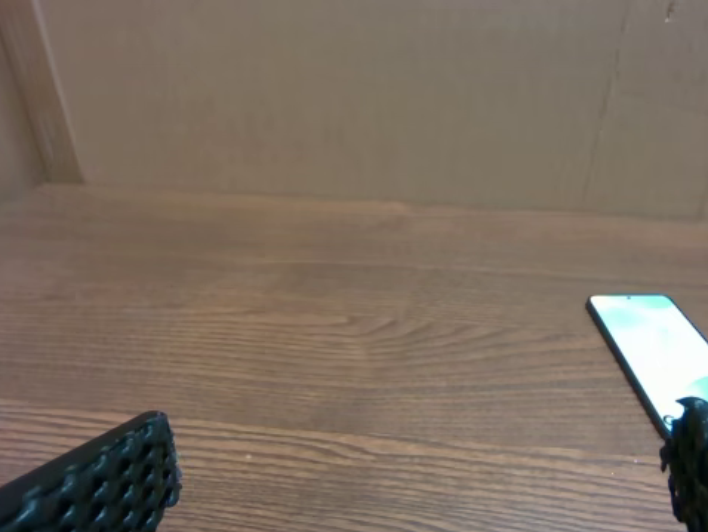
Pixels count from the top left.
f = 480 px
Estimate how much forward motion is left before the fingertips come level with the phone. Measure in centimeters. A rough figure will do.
20 centimetres
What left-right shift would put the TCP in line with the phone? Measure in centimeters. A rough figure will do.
right: 19 centimetres
